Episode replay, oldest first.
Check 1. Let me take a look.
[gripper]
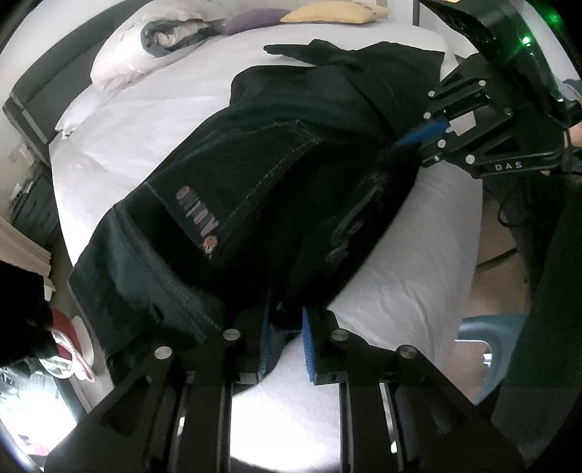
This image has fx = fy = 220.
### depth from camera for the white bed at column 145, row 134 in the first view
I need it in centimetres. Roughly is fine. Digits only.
40

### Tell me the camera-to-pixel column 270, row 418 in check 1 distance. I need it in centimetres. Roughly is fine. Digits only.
15

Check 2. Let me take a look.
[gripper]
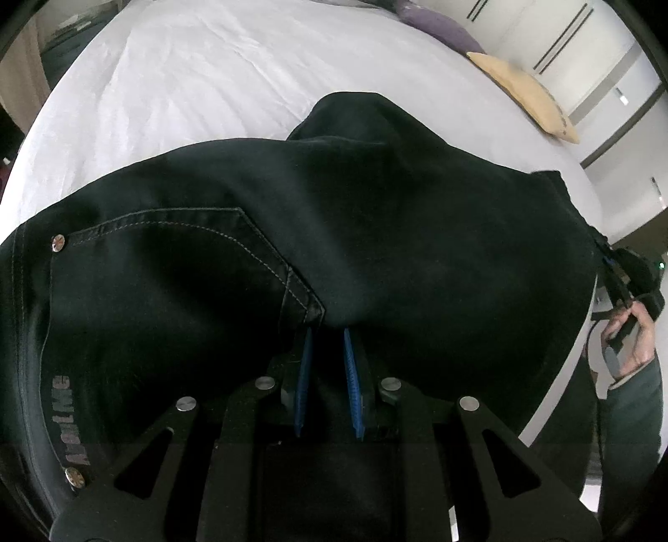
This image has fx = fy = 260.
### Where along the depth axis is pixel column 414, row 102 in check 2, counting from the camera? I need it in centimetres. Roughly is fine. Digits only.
32

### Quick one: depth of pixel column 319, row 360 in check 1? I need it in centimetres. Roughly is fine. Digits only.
7

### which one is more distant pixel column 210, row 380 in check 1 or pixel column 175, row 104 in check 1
pixel column 175, row 104 in check 1

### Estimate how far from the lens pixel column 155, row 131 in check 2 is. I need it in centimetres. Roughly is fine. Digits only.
19

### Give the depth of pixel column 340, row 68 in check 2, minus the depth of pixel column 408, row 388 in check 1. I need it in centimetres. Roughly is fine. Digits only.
25

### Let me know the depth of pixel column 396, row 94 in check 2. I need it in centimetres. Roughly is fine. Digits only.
31

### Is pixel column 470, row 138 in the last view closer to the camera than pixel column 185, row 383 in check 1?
No.

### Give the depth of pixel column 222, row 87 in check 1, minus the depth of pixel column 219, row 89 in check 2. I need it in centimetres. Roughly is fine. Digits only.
18

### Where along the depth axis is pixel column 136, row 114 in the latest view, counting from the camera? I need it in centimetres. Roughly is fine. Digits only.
20

